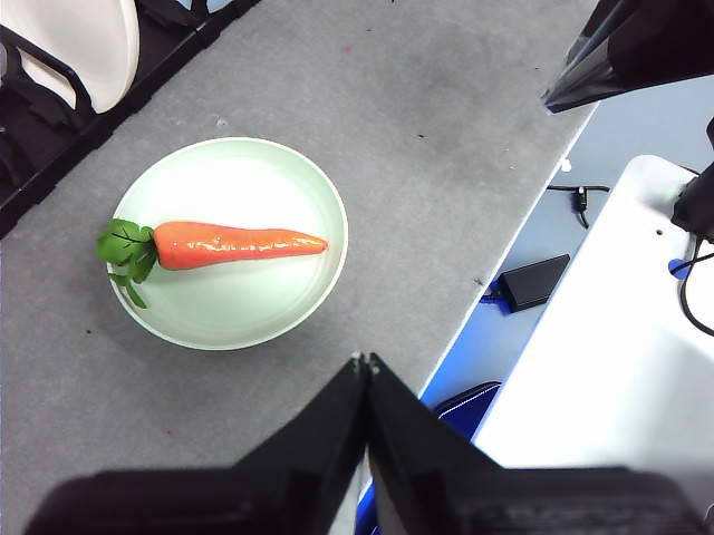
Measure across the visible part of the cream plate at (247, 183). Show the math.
True size ≈ 19.0 cm
Edges: (229, 138), (229, 348)
Apparent size = 348 - 138 = 210 px
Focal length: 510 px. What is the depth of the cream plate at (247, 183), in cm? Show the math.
Depth = focal length × true size / apparent size = 510 × 19.0 / 210 = 46.1 cm
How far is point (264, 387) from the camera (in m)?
0.403
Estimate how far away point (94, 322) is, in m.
0.423
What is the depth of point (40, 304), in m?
0.429
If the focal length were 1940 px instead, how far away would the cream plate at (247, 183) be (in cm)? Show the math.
Depth = focal length × true size / apparent size = 1940 × 19.0 / 210 = 175.5 cm
